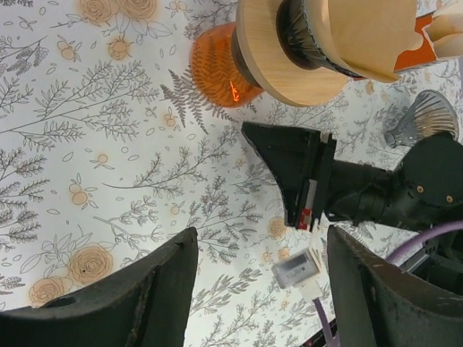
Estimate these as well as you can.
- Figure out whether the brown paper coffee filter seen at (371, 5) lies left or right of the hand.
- right
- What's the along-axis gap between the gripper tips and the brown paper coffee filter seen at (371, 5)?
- 7.3in
